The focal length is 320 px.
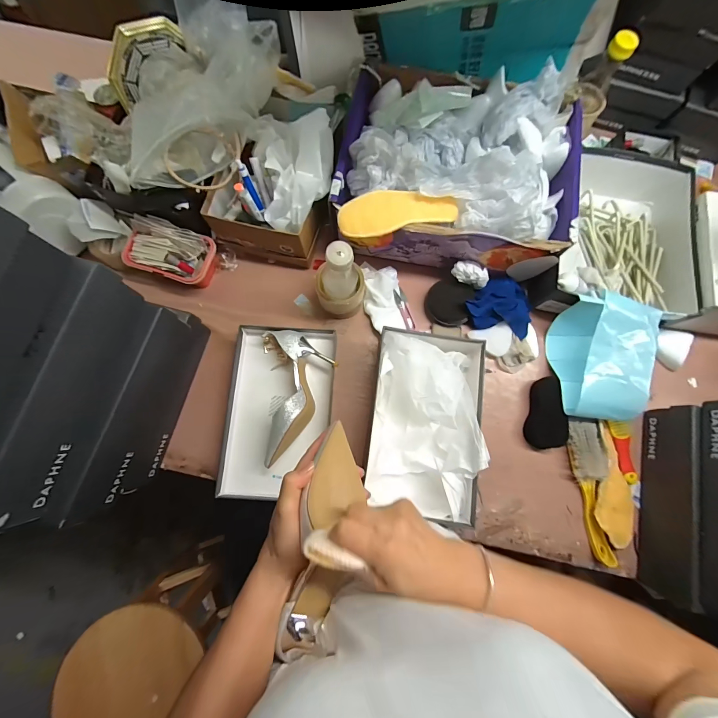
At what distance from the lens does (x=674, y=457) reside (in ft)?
1.703

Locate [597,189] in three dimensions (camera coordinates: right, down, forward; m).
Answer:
(0.485, -0.345, 0.647)

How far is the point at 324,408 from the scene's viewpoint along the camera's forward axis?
589mm

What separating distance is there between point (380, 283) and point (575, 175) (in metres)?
0.366

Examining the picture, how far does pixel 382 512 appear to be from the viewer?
0.291 meters

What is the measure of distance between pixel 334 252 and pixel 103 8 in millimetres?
1692

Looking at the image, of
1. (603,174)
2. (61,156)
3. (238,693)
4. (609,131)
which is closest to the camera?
(238,693)

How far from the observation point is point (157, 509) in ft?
3.596

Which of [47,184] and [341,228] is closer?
[341,228]

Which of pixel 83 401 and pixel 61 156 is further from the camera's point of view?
pixel 61 156

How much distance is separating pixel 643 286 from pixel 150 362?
87.2 cm

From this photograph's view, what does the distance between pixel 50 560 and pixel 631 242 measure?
1863 millimetres

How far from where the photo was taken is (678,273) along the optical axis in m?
0.588

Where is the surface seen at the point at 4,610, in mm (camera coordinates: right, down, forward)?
(-1212, 861, 1088)

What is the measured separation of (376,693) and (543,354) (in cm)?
58.5

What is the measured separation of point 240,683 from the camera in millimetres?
289

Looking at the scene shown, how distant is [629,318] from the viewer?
0.524 metres

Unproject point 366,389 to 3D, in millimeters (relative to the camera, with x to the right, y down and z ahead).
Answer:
(14, 57, 596)

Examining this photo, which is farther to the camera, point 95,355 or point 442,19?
point 442,19

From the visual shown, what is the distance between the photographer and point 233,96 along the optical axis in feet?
1.708

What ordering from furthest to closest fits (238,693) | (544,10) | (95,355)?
(544,10) → (95,355) → (238,693)

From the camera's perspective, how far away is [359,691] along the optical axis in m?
0.197

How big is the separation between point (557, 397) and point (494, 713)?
508 millimetres
